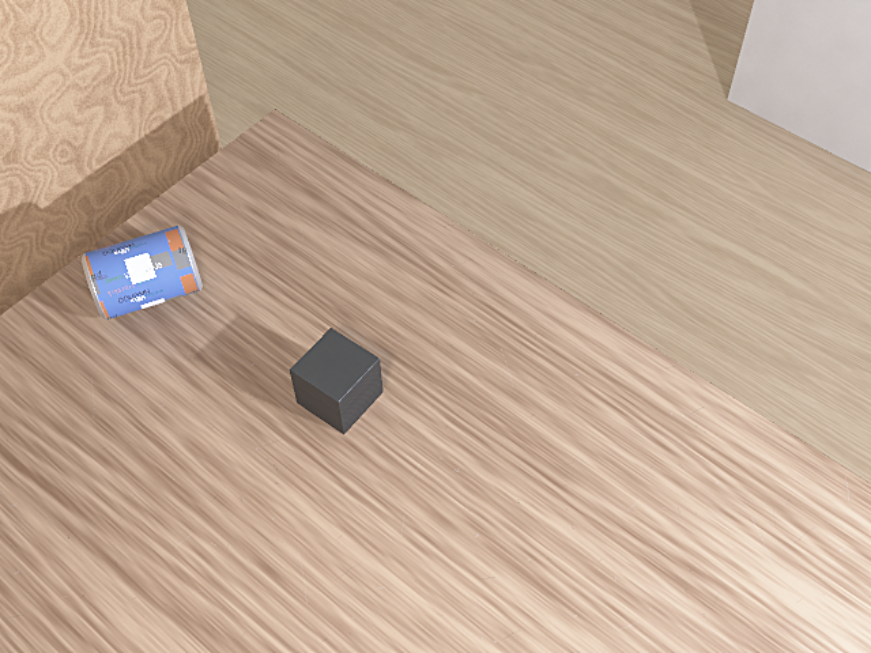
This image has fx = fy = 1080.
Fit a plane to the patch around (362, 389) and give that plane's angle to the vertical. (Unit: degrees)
0°

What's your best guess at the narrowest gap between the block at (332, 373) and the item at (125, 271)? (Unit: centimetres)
16 centimetres

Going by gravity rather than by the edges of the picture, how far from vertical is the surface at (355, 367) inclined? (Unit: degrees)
90°

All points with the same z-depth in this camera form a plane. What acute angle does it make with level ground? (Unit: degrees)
36°

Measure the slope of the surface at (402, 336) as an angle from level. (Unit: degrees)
0°

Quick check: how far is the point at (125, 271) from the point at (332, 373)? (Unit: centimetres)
25 centimetres

